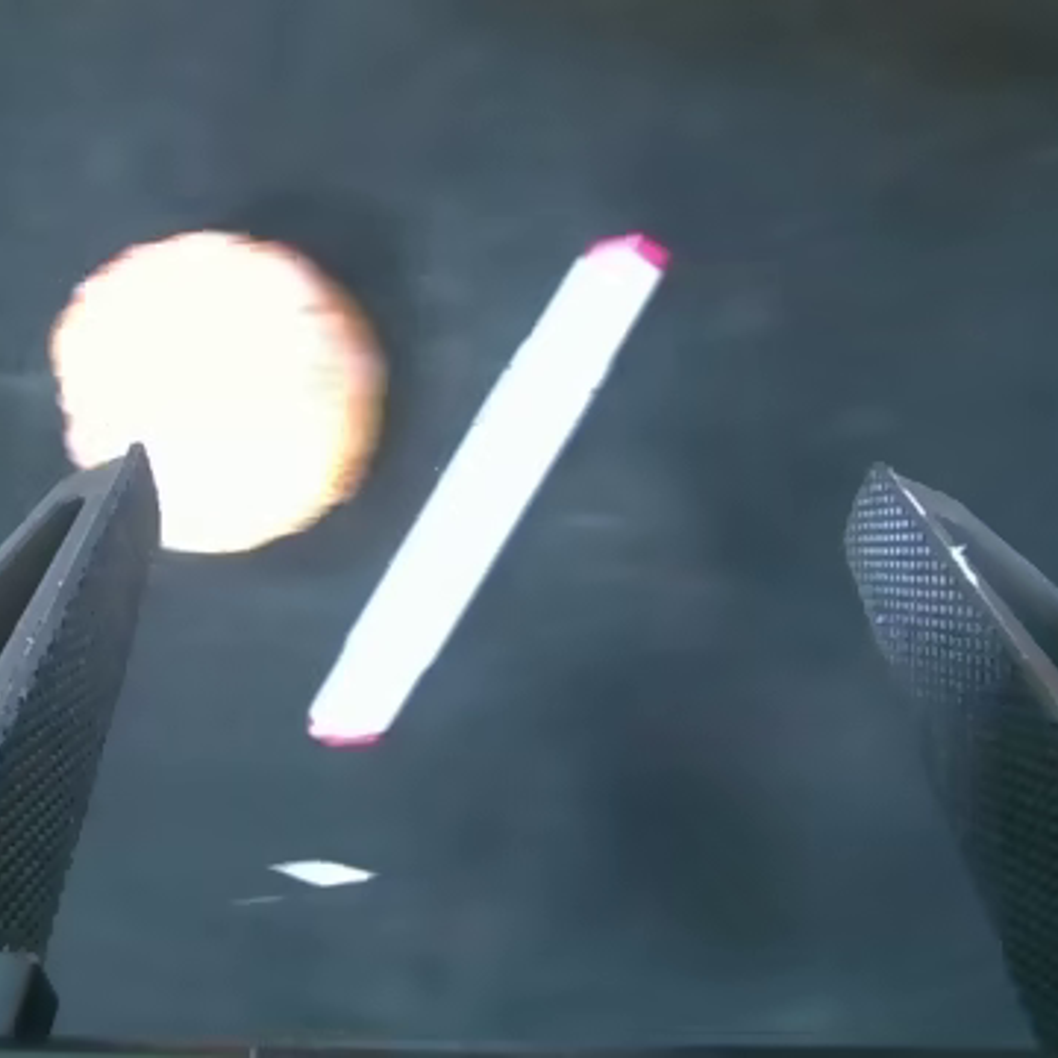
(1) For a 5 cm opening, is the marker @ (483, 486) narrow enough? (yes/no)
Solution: Yes
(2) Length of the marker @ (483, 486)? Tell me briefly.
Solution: It comes to about 16.6 cm.
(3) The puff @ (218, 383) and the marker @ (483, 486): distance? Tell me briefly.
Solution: They're about 7.3 cm apart.
